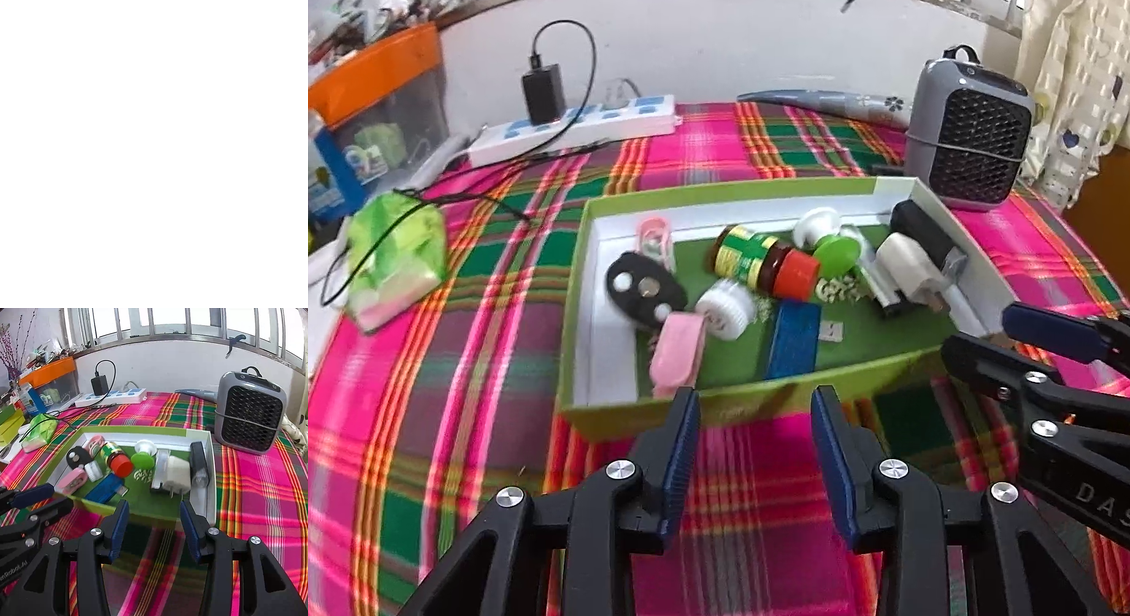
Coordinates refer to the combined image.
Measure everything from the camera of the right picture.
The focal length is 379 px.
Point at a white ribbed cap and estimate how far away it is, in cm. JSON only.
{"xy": [726, 308], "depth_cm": 17.8}
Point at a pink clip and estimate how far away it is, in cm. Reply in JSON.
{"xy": [677, 352], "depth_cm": 16.1}
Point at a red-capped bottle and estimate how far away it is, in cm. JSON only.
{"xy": [768, 266], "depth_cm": 19.6}
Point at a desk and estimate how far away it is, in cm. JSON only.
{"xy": [754, 558], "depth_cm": 12.5}
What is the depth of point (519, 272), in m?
0.225
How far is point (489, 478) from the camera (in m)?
0.133
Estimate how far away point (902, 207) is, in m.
0.244
